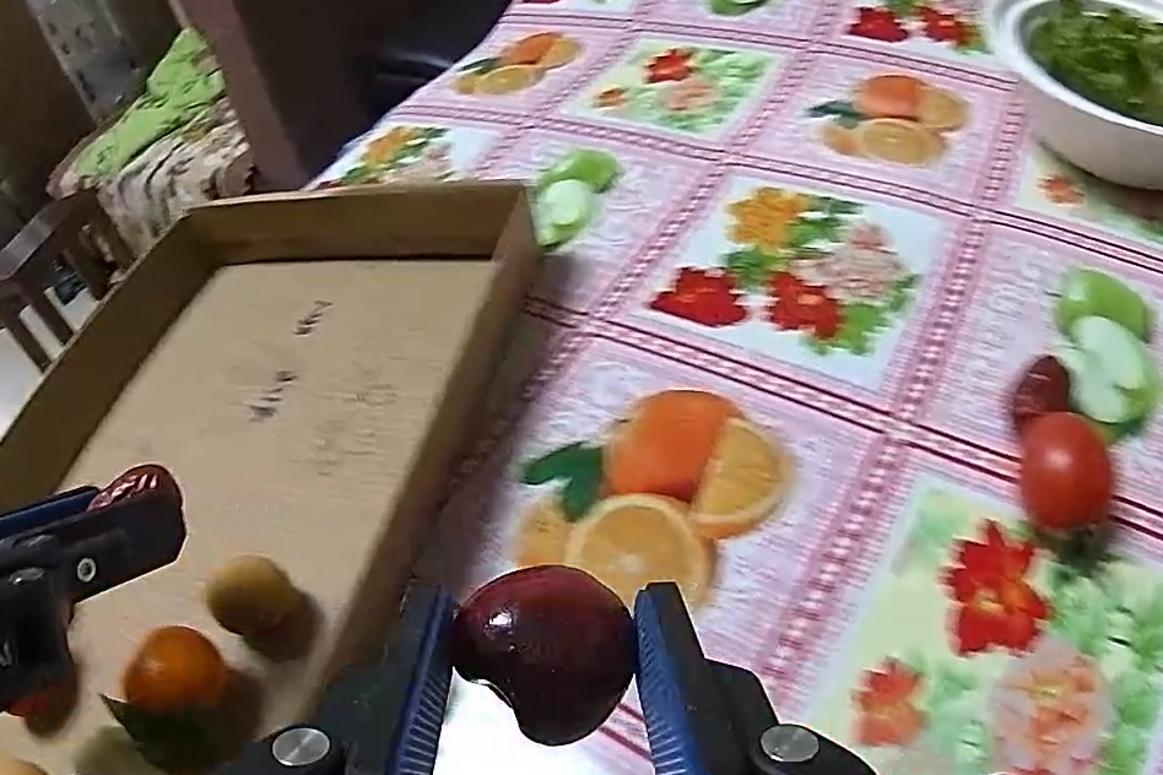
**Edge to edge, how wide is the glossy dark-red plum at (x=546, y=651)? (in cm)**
Roughly 2.9 cm.

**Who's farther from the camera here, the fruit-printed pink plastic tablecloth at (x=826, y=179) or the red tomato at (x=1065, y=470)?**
The fruit-printed pink plastic tablecloth.

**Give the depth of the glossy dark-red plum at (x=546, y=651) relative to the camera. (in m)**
Roughly 0.109 m.

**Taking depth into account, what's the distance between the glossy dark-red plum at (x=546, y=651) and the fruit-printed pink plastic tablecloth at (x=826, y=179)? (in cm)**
Roughly 27.0 cm.

